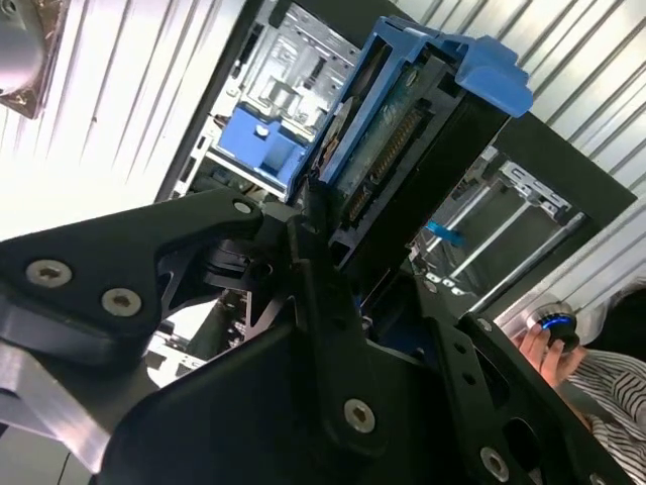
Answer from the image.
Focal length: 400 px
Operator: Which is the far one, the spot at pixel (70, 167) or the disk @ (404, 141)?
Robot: the spot at pixel (70, 167)
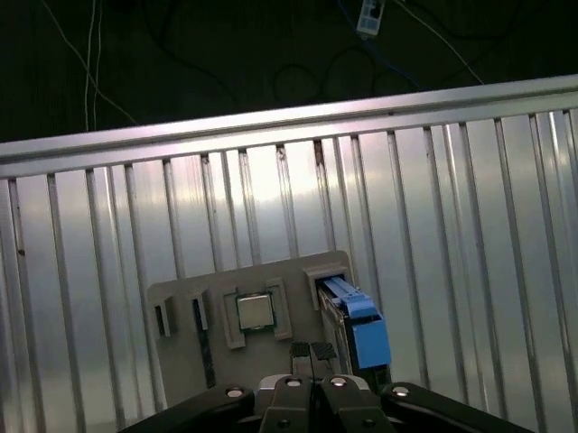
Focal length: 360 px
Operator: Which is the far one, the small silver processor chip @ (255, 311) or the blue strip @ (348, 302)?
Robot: the small silver processor chip
